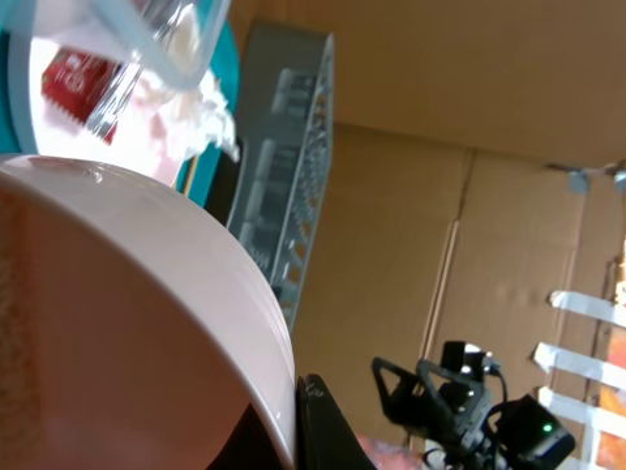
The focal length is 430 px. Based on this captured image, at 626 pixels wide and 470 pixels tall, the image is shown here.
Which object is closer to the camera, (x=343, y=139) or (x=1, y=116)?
(x=1, y=116)

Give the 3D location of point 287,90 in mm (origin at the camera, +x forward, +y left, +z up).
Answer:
(534, 33, 182)

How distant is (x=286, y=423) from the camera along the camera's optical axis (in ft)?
0.214

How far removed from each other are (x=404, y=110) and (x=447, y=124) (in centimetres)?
9.3

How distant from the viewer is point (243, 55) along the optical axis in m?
0.537

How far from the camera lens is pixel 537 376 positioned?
84.0 cm

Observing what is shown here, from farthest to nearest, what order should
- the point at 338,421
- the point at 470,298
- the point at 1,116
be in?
the point at 470,298
the point at 1,116
the point at 338,421

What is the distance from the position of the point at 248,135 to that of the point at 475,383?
390 mm

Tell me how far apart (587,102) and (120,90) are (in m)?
0.703

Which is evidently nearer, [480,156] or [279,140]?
[279,140]

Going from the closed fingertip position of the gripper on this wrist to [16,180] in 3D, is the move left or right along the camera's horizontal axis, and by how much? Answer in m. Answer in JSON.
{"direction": "left", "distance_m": 0.038}

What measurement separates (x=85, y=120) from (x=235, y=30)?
0.328 m

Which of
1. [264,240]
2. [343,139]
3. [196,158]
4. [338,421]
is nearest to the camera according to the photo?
[338,421]

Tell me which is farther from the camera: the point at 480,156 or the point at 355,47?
the point at 480,156

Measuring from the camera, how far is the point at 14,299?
11.6 centimetres

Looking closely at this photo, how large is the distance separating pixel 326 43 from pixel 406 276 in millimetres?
512

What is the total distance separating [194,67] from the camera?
0.158m

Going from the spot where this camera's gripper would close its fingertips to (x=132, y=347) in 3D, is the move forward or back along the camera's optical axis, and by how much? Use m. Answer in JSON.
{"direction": "forward", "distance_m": 0.027}

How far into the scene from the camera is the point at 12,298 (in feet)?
0.380

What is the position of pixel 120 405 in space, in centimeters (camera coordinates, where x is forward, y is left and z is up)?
(13.0, 6.1, -5.4)

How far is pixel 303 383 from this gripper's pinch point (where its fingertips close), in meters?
0.014

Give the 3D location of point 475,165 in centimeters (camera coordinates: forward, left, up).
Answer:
(90.3, -33.9, 14.6)

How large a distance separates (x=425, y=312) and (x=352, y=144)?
0.391 m

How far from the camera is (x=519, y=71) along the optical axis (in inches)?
24.67

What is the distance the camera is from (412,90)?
74.6 centimetres

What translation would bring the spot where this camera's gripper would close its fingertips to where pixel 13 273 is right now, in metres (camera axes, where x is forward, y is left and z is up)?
(0.017, 0.077, 0.023)

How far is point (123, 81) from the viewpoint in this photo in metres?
0.222
